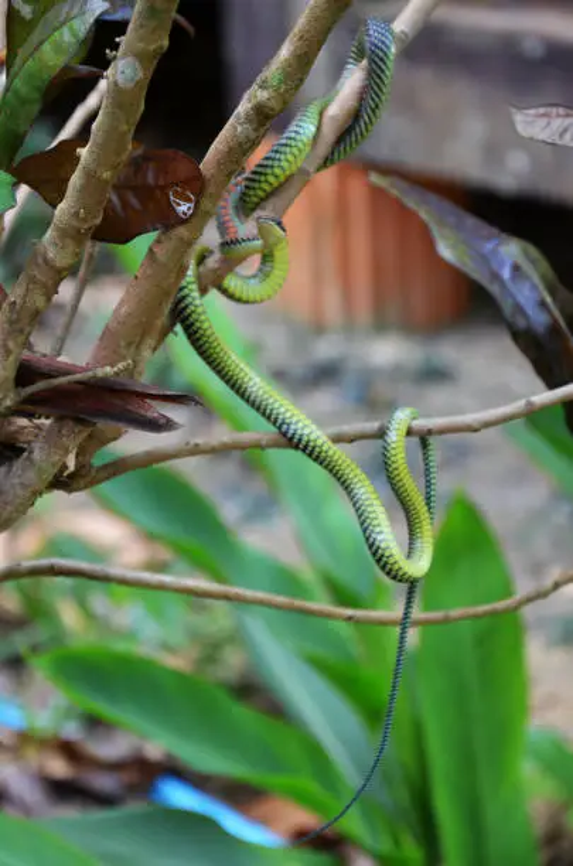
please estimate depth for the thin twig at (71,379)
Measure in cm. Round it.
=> 71 centimeters.
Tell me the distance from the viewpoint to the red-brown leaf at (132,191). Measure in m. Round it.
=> 0.73 meters.
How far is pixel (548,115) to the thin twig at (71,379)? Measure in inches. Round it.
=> 10 inches.
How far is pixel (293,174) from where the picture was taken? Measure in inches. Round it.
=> 32 inches.
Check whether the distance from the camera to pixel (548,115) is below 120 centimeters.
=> Yes.
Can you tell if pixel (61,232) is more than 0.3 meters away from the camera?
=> Yes.
